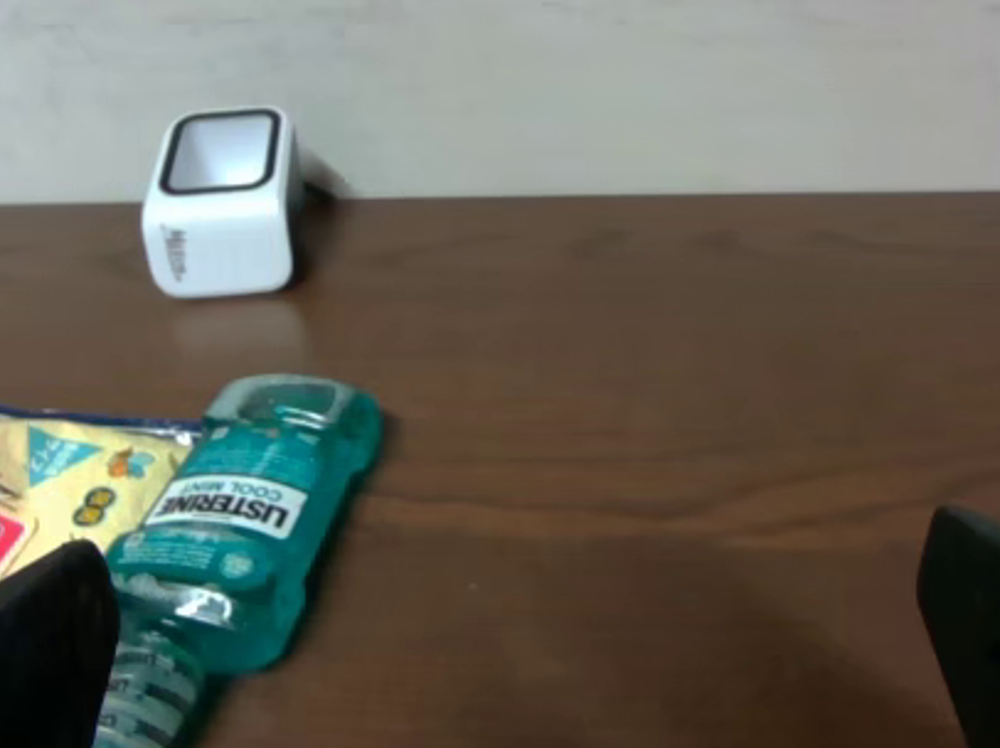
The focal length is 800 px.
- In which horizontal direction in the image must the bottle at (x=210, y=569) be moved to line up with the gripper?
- Right
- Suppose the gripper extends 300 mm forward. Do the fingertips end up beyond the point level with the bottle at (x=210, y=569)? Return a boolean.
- True
